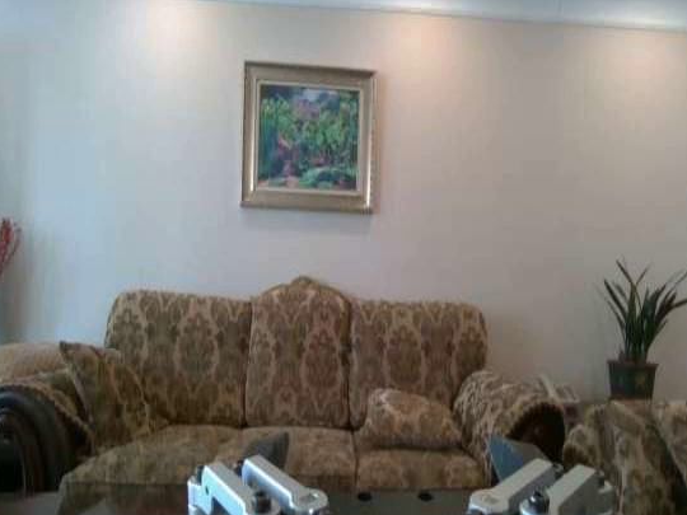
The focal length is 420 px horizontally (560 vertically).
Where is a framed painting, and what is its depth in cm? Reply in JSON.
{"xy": [307, 159], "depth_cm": 248.7}
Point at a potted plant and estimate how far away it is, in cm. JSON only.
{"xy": [641, 309], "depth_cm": 236.7}
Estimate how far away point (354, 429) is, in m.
2.128
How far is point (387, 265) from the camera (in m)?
2.513
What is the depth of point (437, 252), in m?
2.527
